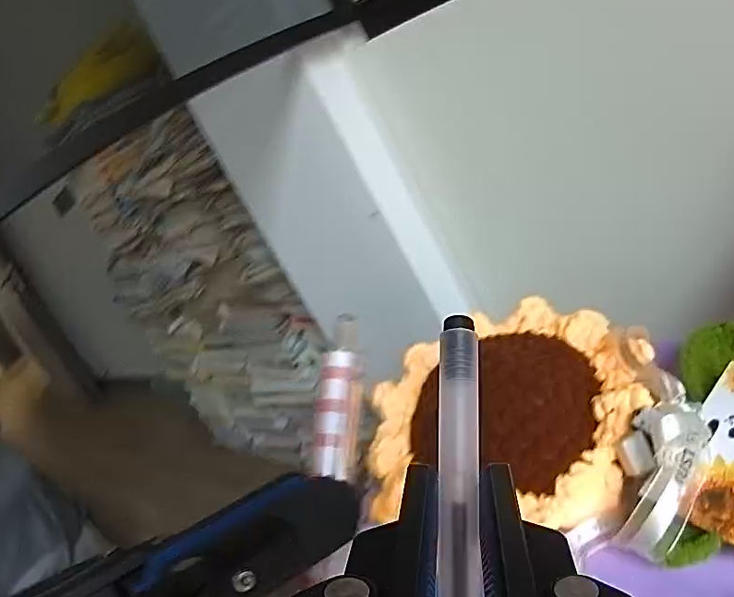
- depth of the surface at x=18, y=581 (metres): 1.10
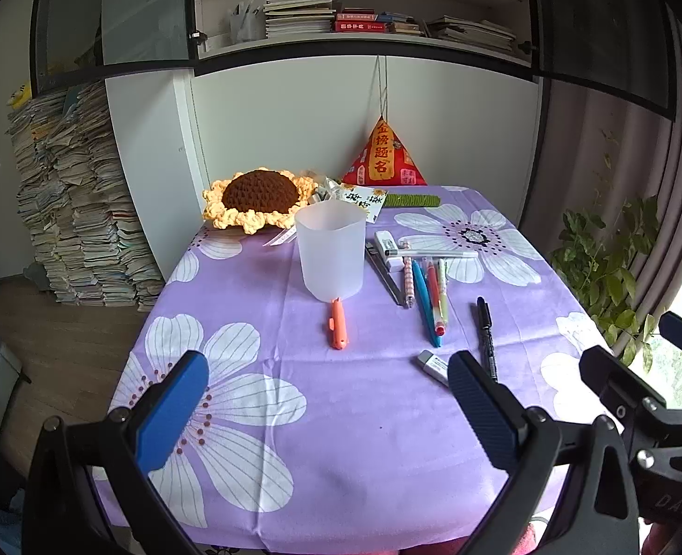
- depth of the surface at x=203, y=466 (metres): 0.18
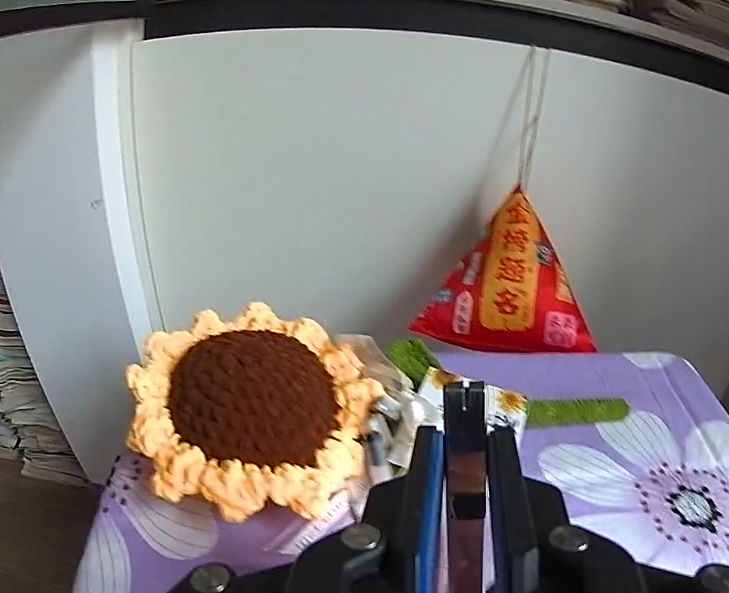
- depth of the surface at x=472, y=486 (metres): 0.11
